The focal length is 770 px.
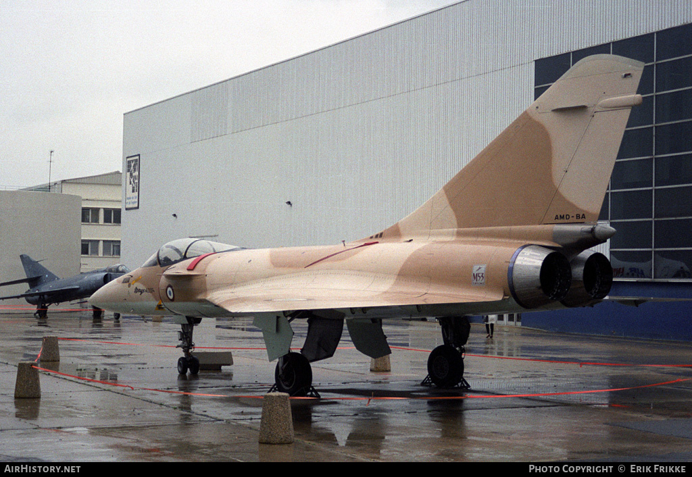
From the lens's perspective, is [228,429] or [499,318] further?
[499,318]

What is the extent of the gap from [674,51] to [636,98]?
65.8 feet

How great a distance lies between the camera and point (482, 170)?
1225 cm

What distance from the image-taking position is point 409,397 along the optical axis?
1273 cm

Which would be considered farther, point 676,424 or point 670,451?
point 676,424

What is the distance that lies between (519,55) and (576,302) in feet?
81.4

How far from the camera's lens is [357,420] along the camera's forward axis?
10.4 meters

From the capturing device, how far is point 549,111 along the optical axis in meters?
11.7

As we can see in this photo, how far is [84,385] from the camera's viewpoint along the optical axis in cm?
1352

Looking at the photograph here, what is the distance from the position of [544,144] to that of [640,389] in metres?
5.47

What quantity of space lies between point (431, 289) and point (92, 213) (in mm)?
72937

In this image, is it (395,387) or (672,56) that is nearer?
(395,387)

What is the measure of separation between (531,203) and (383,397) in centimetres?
402

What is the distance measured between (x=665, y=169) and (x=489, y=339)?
9522 mm

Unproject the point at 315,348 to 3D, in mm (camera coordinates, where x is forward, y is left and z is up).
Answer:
(13273, 530, -1900)

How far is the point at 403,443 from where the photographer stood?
342 inches

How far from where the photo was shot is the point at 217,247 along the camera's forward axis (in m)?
16.2

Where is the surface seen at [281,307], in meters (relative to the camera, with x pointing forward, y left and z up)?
(11.36, 0.95, -1.02)

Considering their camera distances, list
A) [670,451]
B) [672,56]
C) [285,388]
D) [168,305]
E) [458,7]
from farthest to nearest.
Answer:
[458,7]
[672,56]
[168,305]
[285,388]
[670,451]

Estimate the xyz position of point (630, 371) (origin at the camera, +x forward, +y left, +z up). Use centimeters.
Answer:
(1744, -644, -302)

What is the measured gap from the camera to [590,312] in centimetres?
3180

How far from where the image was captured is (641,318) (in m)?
30.0

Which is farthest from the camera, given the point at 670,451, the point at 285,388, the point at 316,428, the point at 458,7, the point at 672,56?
the point at 458,7
